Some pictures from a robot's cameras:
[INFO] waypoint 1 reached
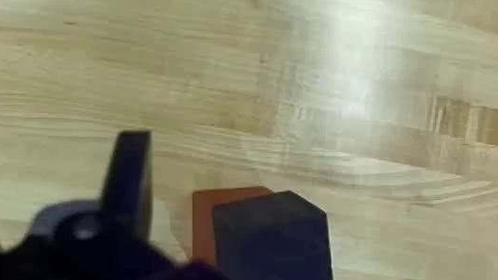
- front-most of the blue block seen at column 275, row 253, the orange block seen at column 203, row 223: the blue block
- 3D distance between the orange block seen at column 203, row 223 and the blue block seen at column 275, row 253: 8 cm
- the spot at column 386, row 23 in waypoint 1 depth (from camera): 47 cm
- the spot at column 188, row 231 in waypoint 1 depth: 45 cm
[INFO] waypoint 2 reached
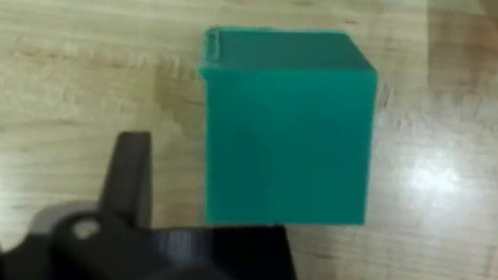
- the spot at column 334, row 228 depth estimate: 24 cm
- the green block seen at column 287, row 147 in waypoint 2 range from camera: 18 cm
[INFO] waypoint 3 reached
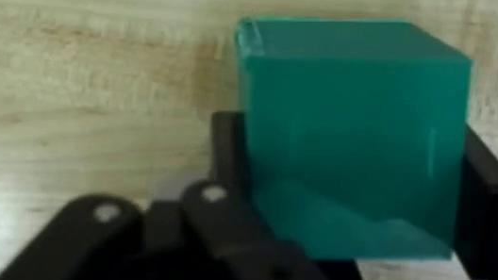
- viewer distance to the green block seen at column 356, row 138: 14 cm
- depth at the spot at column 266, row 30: 17 cm
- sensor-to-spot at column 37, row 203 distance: 21 cm
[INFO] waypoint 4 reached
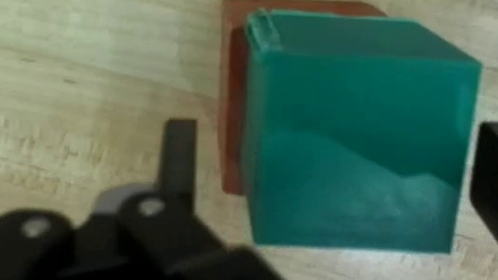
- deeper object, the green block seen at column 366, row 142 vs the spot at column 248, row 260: the green block seen at column 366, row 142
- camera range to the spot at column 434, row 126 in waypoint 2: 23 cm
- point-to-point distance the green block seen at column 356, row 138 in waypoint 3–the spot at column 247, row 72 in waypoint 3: 3 cm
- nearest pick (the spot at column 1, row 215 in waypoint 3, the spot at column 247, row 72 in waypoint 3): the spot at column 247, row 72 in waypoint 3
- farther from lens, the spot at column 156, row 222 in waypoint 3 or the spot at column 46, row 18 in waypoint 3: the spot at column 46, row 18 in waypoint 3
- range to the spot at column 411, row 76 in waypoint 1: 48 cm
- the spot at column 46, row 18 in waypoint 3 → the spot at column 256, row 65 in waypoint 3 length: 8 cm
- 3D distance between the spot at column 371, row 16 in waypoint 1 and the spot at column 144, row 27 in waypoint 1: 15 cm
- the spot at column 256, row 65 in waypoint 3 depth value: 14 cm
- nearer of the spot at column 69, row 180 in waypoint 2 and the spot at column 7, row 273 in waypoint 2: the spot at column 7, row 273 in waypoint 2
